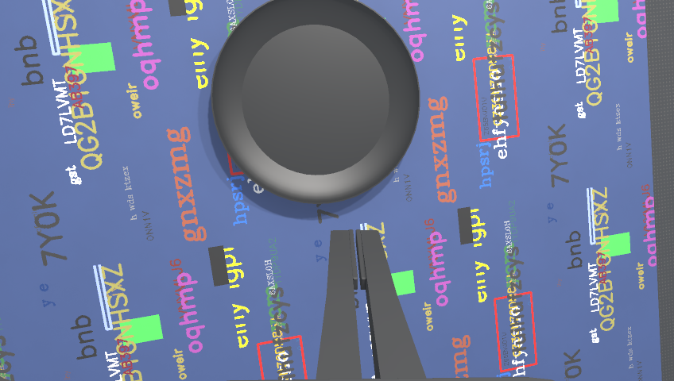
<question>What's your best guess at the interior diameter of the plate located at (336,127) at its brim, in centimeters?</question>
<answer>16.5</answer>
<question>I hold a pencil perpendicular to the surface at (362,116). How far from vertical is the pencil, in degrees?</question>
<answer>0</answer>
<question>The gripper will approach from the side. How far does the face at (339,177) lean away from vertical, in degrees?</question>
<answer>68</answer>
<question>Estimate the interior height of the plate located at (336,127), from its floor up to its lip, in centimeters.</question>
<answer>1.3</answer>
